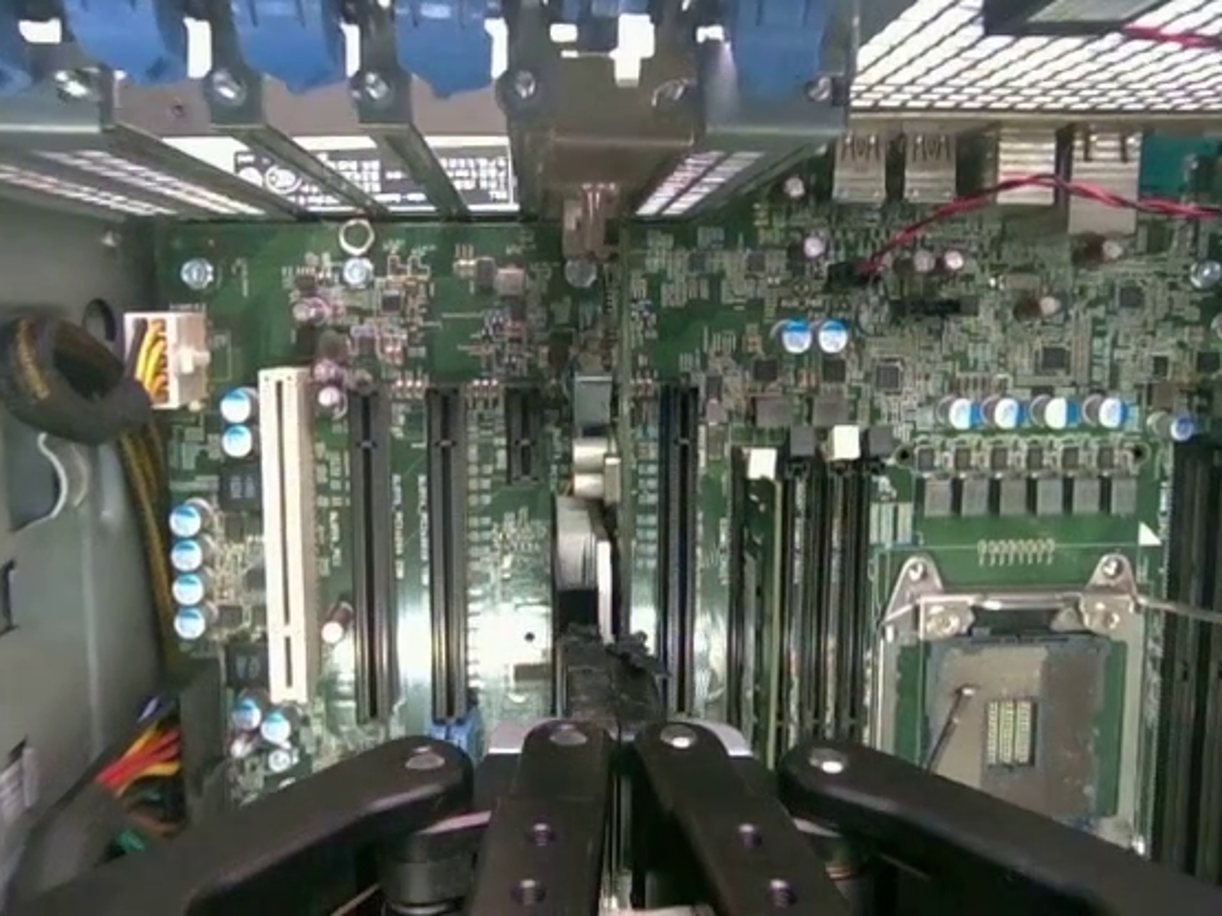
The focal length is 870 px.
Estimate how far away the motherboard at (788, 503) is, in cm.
23.7
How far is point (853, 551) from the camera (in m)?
0.233
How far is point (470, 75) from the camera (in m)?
0.113
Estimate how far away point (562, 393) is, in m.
0.229
